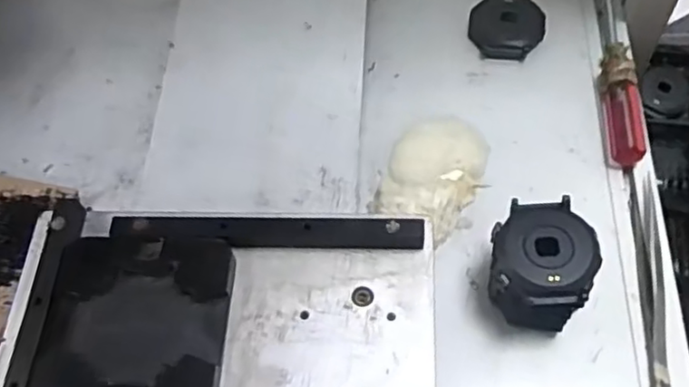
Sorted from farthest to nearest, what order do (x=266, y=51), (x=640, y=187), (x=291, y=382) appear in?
(x=266, y=51) → (x=640, y=187) → (x=291, y=382)

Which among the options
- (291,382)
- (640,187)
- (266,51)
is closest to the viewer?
(291,382)

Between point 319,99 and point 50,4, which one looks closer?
point 319,99

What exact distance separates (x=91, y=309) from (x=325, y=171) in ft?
0.458

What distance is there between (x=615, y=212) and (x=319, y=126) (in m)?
0.173

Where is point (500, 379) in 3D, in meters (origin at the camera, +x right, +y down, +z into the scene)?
(0.078, 0.092, 0.303)

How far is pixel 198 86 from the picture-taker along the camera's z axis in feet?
1.275

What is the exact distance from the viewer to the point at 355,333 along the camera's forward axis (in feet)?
0.931

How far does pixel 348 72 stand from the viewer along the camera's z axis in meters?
0.390

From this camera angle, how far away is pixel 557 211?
305 millimetres

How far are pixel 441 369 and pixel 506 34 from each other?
0.747 ft

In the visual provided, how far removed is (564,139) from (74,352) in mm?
289

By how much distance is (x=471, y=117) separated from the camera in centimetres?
39.4

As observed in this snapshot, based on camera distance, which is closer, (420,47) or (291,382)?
(291,382)

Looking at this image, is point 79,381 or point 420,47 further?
point 420,47

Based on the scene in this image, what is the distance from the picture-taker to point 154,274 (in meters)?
0.302

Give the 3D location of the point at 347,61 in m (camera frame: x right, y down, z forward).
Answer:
(0.003, -0.078, 0.395)

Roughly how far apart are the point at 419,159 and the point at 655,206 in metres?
0.134

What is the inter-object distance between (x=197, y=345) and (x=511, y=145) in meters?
0.215

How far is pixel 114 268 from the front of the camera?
0.997ft

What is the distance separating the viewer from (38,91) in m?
0.433

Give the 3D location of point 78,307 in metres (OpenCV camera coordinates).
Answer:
(-0.123, 0.054, 0.295)

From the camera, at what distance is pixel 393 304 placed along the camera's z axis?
289 mm
